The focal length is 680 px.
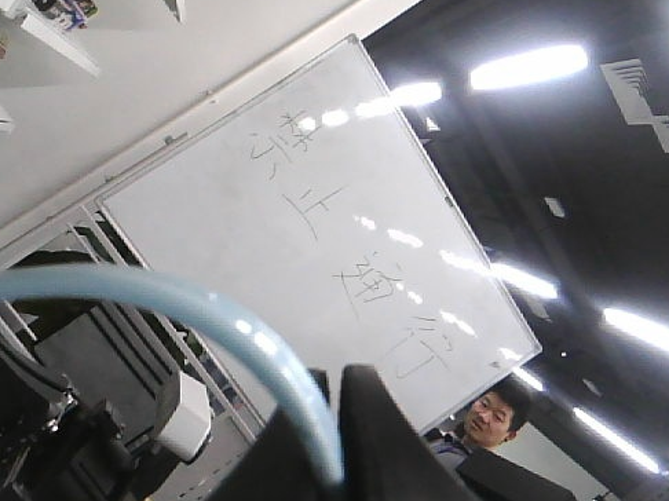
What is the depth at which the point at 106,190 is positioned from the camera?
1.897 m

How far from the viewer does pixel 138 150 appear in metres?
2.209

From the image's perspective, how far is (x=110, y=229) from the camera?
6.676ft

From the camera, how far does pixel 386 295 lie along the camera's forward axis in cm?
208.3

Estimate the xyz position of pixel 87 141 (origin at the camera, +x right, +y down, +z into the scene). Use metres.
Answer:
(-0.796, -0.352, 2.192)

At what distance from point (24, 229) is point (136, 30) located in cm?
73.0

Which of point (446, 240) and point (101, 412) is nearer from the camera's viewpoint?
point (101, 412)

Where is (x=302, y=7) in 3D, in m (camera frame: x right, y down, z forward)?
(-0.107, -0.804, 2.242)

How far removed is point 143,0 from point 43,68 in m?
0.379

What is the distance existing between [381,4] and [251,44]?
1.528ft

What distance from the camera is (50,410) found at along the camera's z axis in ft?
1.240

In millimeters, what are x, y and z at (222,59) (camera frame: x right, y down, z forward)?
(-369, -626, 2227)

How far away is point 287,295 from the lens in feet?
6.641

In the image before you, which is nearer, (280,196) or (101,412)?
(101,412)

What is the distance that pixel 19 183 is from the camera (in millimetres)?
2176

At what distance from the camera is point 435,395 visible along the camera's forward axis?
2155 millimetres

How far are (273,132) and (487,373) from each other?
40.02 inches

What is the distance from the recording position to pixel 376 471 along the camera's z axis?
0.273 ft

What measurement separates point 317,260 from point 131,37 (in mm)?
935
